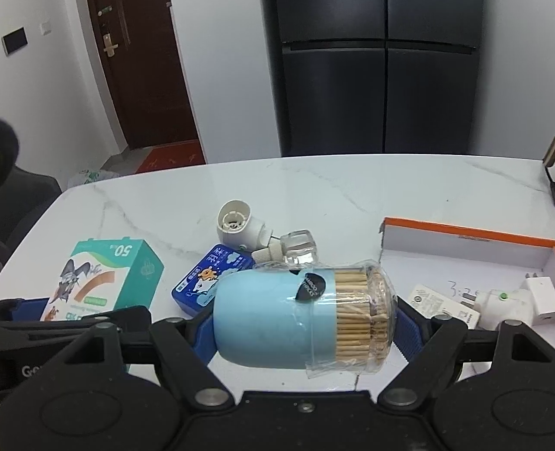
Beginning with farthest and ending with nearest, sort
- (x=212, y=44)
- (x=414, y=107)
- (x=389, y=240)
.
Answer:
(x=414, y=107)
(x=212, y=44)
(x=389, y=240)

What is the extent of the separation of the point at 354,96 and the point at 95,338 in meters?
1.279

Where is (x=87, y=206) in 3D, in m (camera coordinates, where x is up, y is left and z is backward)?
(0.038, 0.379, -0.563)

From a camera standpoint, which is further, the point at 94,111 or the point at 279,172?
the point at 94,111

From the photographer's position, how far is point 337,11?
975mm

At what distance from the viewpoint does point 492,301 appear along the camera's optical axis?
0.813ft

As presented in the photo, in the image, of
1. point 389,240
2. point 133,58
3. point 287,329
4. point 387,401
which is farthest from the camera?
point 133,58

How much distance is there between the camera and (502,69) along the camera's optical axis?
91.4 cm

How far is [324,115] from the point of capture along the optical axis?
125.5cm

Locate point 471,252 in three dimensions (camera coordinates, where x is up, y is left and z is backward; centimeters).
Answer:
(-3.3, -22.6, -33.0)

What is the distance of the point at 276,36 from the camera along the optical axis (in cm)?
110.2

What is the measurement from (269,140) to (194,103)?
1.167 feet

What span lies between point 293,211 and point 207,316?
1.175 feet

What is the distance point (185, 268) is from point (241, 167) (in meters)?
0.239

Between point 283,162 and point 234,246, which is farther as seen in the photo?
point 283,162

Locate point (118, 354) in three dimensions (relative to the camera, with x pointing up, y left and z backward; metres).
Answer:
(-0.033, 0.042, -0.071)

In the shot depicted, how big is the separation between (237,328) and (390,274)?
277mm

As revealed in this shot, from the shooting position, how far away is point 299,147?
1371 mm

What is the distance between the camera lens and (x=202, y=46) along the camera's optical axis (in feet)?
3.529

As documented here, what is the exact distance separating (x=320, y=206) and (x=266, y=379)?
259 mm

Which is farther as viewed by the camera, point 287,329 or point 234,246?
point 234,246

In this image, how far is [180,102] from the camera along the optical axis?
6.914ft

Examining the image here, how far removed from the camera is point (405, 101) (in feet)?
3.807
